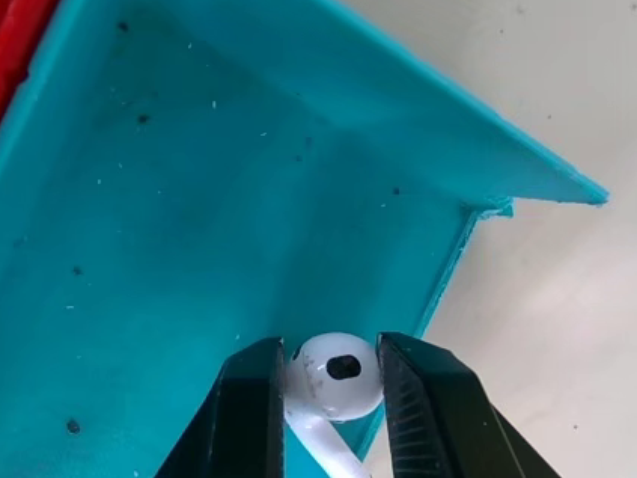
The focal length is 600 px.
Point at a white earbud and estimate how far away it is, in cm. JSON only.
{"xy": [335, 385], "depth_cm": 9.8}
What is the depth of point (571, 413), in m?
0.142
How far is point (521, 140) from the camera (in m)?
0.081
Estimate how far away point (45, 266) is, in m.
0.098
